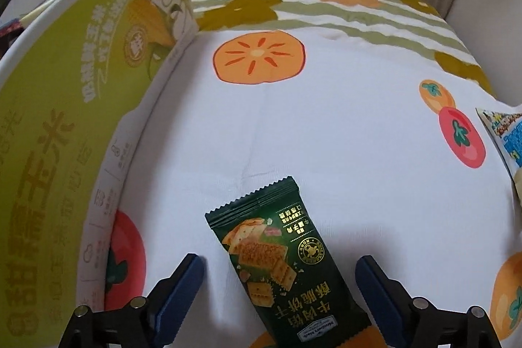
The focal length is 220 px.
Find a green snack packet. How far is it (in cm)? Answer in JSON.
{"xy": [295, 286], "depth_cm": 9.9}
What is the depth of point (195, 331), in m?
0.096
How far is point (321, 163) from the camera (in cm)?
12.3
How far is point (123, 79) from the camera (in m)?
0.095
